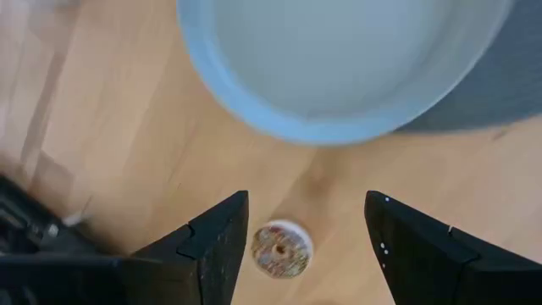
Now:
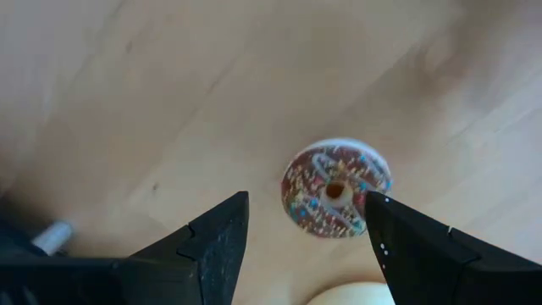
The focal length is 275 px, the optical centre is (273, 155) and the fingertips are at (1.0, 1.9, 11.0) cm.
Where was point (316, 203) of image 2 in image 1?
[269, 256]
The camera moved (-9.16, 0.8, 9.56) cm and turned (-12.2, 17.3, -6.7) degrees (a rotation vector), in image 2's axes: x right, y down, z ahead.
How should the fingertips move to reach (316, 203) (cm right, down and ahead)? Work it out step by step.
Same point in image 1: (269, 256)
Lens distortion: small
Corrected for the turn = (269, 256) rotated by (12.2, -17.3, 6.7) degrees = (177, 191)
Shift in x = 177 - 316 = -139 px
Pixels from centre = 177 - 273 = -96 px
Depth = (focal length × move right - pixels from centre × move ahead) / shift = (275 × (-9.16) - (-96) × 9.56) / (-139) = (-2519 - (-917.76)) / (-139) = -1601.24 / (-139) = 11.5 cm
Right of the camera = (x - centre x) × depth / focal length = (316 - 273) × 11.5 / 275 = 1.8 cm
Down from the camera = (y - centre y) × depth / focal length = (203 - 155) × 11.5 / 275 = 2.0 cm
Offset = (right, down, depth) - fingertips = (1.8, 2.0, 11.5) - (1.0, 1.9, 11.0) = (0.8, 0.1, 0.5) cm
Between the fingers? yes
